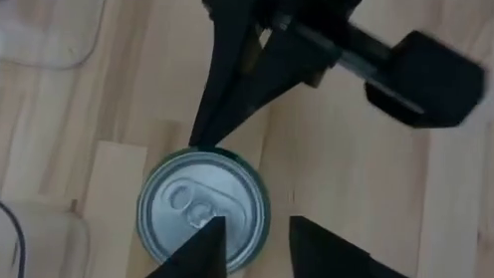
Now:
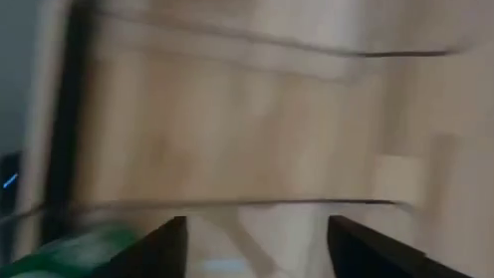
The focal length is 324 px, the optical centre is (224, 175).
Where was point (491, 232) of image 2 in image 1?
hidden
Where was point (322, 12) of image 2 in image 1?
[39, 13]
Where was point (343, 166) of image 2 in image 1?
[54, 159]
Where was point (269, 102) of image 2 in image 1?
out of view
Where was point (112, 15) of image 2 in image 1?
out of view
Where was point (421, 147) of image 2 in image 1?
[137, 140]
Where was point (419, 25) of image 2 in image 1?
[134, 23]
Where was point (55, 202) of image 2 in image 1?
out of view
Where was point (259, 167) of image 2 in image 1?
out of view
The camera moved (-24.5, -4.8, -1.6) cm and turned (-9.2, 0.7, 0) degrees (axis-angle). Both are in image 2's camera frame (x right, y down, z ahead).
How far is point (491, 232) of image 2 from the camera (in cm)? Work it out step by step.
Same point in image 1: hidden, so can't triangulate
Estimated depth ≈ 28.2 cm
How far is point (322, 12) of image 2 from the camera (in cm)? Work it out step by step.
Same point in image 1: (39, 13)
Lens distortion: small
With the camera's turn undone = (39, 13) rotated by (9.2, -0.7, 0) degrees = (14, -60)
Shift in x = 14 - 322 = -308 px
Pixels from centre = 14 - 224 = -210 px
Depth = (focal length * move right - pixels from centre * move ahead) / shift = (324 * (-24.5) - (-210) * (-1.6)) / (-308) = (-7938 - 336) / (-308) = -8274 / (-308) = 26.9 cm
